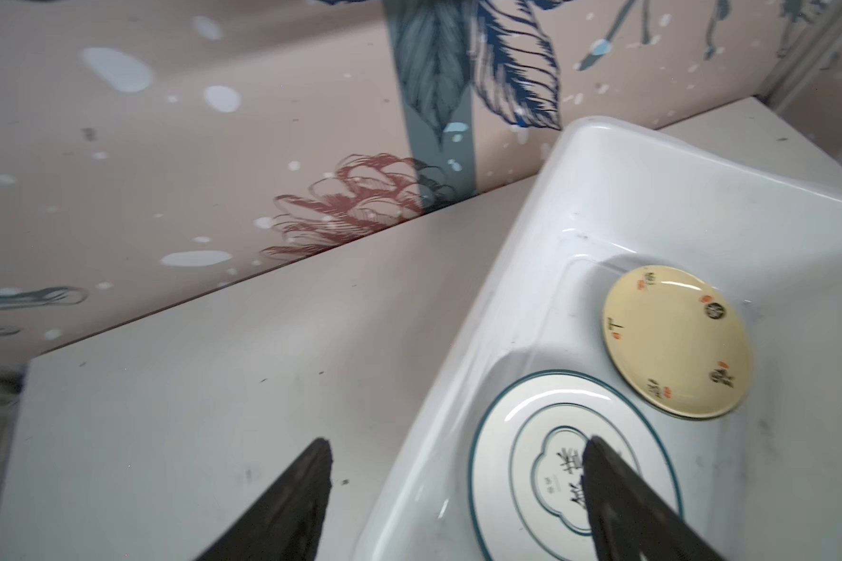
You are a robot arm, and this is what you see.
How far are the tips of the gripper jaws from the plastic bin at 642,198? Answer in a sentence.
Measured at the fingertips, my distance to the plastic bin at 642,198 is 358 millimetres.
